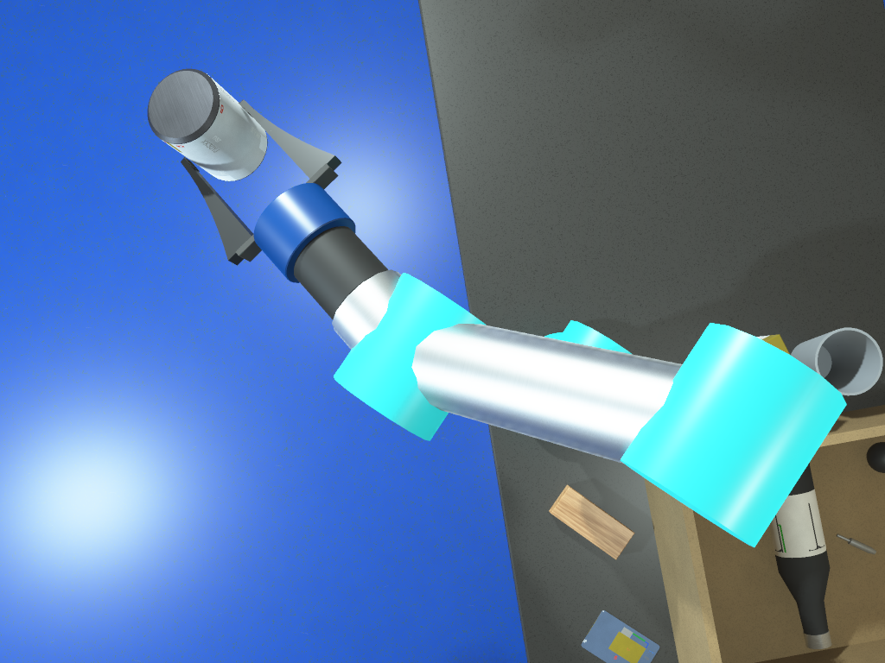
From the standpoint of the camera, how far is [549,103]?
1148 millimetres

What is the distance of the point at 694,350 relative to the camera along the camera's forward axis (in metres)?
0.584

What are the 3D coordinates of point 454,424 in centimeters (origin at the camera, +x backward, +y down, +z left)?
(-205.4, 21.6, -2.7)

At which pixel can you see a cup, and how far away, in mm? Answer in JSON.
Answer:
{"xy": [843, 359], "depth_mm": 1102}

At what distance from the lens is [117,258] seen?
207.0cm

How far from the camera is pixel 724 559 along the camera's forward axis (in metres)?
1.119

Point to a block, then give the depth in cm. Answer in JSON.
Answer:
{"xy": [591, 521], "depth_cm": 110.3}

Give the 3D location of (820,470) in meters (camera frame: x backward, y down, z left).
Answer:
(-1.124, 0.177, -0.482)

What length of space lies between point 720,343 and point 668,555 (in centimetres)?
57.4

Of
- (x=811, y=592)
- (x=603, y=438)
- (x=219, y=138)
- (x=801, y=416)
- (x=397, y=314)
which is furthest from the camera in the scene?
(x=811, y=592)

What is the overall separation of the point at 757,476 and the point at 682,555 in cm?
49.4

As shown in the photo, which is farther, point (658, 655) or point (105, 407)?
point (105, 407)

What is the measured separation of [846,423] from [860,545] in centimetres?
19.3

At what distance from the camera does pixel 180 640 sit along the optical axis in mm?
2031

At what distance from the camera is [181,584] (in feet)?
6.681

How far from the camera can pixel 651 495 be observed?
3.616ft

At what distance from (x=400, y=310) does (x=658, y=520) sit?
0.524 metres

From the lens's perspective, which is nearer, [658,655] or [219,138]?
[219,138]

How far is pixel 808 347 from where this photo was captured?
1.068 m
